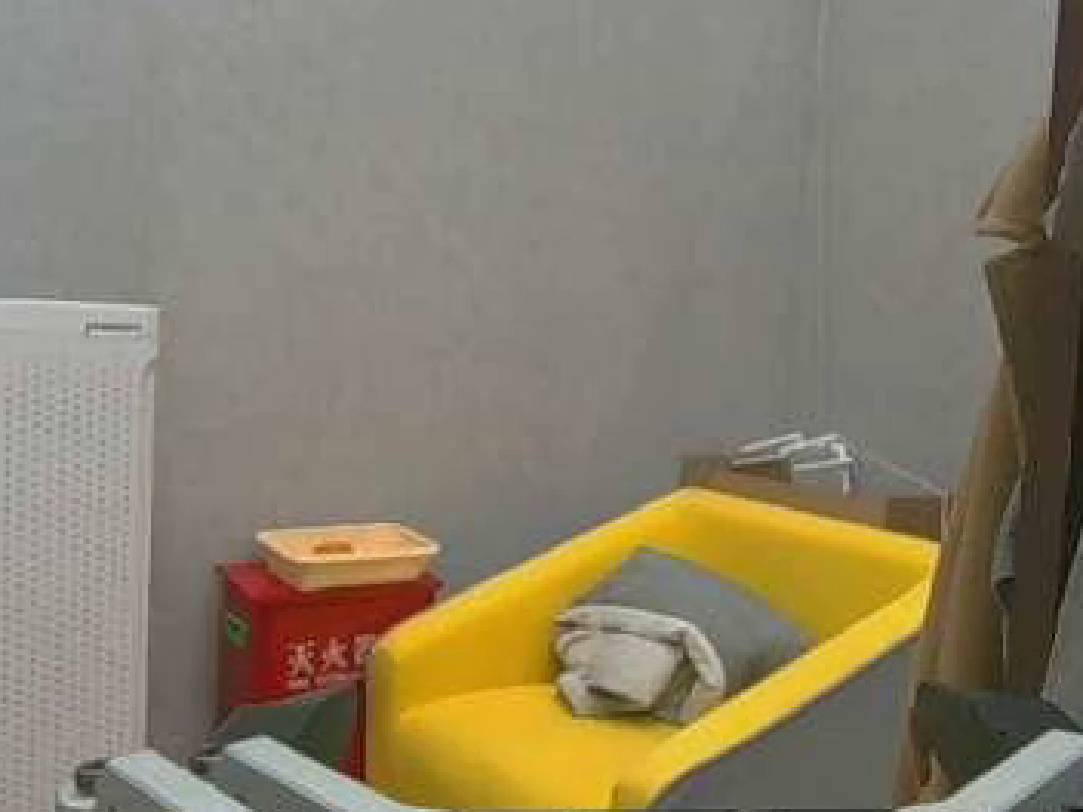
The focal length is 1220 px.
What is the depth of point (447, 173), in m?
2.367
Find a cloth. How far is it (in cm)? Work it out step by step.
Pixel: (666, 641)
Edges: (564, 700), (742, 589)
Size in the image = sqrt((742 - 564)^2 + (700 - 589)^2) = 210 px
Physical size ≈ 35.9 cm
Distance = focal length * physical size / size in the image = 1220 * 35.9 / 210 = 208.6 cm
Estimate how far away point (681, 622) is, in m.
2.002
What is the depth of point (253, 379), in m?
2.188
